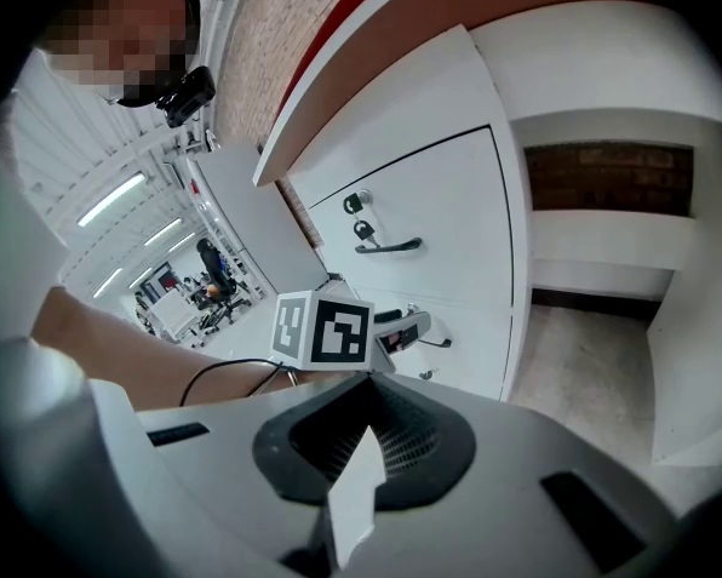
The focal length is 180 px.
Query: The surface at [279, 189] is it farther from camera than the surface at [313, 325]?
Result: yes
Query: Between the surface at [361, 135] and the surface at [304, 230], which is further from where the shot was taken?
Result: the surface at [304, 230]
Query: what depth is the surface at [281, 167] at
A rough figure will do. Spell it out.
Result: twenty-five centimetres
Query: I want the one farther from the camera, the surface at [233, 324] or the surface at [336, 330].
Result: the surface at [233, 324]
